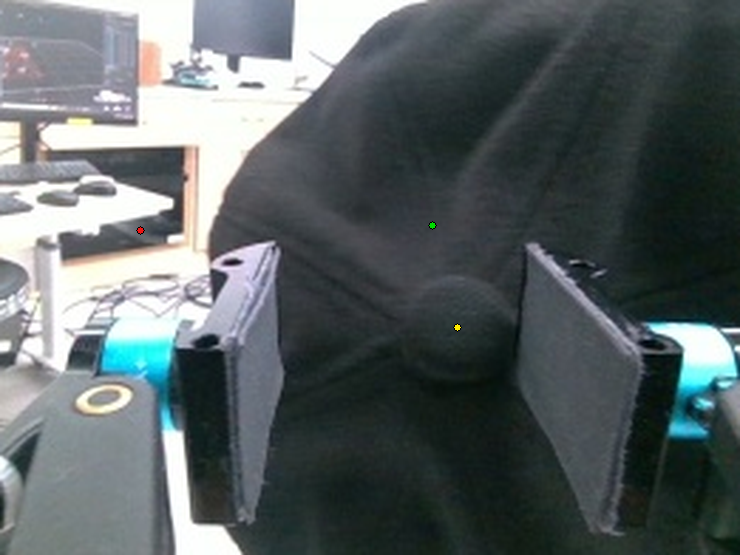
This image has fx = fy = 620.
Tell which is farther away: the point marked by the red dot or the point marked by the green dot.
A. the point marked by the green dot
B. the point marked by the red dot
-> B.
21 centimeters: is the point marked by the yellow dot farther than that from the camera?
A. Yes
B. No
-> B.
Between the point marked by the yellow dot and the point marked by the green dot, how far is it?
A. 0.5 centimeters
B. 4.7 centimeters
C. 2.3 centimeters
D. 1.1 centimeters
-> B.
